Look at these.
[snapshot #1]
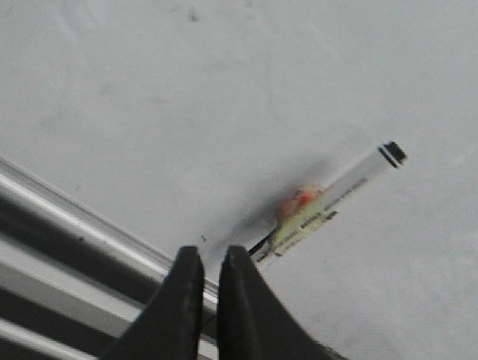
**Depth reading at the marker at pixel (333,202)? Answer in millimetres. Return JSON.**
{"value_mm": 289}

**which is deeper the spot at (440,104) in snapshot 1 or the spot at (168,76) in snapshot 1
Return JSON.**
{"value": "spot at (440,104) in snapshot 1"}

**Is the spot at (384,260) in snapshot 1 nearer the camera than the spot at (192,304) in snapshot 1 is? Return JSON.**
{"value": false}

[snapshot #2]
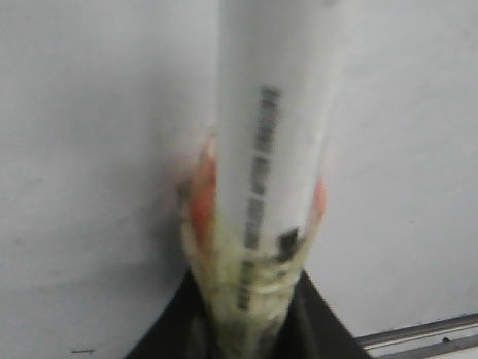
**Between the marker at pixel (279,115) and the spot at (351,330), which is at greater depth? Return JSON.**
{"value": "spot at (351,330)"}

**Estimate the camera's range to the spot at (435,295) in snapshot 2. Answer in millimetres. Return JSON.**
{"value_mm": 170}

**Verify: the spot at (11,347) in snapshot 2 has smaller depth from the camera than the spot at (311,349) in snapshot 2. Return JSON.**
{"value": false}

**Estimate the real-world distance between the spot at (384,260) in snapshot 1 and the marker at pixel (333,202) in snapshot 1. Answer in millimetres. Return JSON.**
{"value_mm": 89}

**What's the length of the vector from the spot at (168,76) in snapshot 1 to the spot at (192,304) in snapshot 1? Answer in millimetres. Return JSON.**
{"value_mm": 167}

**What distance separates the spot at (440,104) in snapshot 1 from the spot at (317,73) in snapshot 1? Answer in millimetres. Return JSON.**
{"value_mm": 76}

